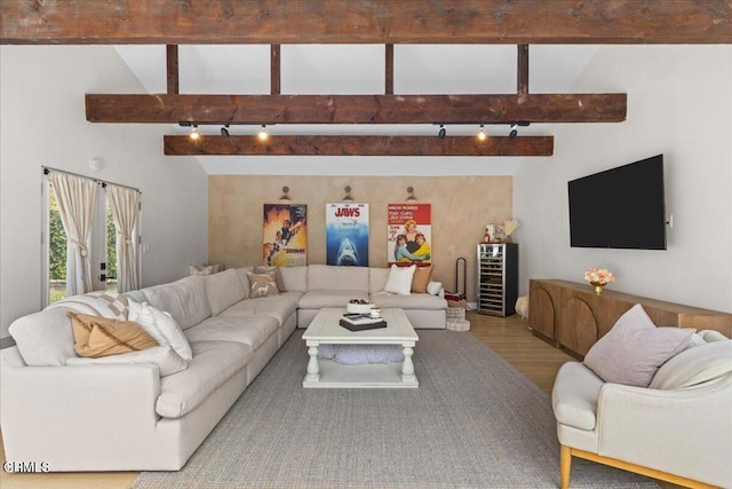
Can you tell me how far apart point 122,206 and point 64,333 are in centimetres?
284

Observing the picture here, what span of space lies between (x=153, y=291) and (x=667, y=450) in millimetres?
3746

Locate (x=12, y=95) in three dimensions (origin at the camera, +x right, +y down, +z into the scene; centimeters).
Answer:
(-287, -120, 311)

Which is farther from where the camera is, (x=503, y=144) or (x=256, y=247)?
(x=256, y=247)

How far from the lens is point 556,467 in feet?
7.13

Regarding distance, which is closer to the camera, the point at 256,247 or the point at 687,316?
the point at 687,316

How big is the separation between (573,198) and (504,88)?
1589mm

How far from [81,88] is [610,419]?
5151 millimetres

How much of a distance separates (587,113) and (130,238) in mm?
5412

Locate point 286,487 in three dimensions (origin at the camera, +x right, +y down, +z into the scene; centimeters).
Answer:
(-41, 126, 200)

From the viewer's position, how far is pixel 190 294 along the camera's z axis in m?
3.94

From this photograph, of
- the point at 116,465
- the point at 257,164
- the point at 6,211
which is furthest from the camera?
the point at 257,164

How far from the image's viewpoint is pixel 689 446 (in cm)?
175

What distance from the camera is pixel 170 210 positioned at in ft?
19.0

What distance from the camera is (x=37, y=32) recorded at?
7.36 feet

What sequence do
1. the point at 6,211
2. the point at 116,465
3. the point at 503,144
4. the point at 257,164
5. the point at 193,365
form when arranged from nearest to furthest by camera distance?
1. the point at 116,465
2. the point at 193,365
3. the point at 6,211
4. the point at 503,144
5. the point at 257,164

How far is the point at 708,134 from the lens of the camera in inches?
120

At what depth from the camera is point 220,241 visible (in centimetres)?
709

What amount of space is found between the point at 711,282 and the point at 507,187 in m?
4.19

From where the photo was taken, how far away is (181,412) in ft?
6.96

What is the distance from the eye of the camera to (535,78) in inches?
188

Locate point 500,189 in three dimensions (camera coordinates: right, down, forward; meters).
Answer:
(2.45, -1.00, 7.00)

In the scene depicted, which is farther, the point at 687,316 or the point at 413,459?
the point at 687,316
